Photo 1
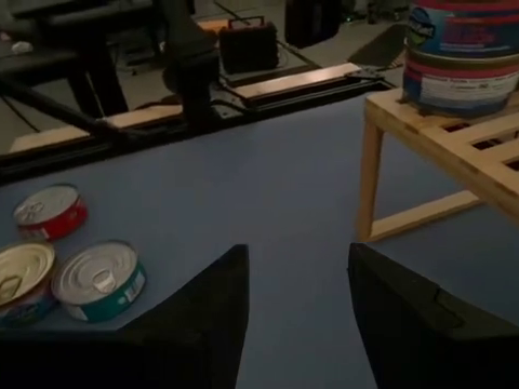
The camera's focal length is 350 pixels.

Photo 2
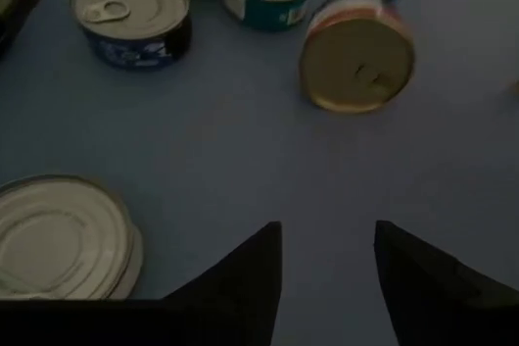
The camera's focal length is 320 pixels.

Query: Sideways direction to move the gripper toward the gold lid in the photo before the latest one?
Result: Left.
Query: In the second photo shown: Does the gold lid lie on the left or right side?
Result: Right.
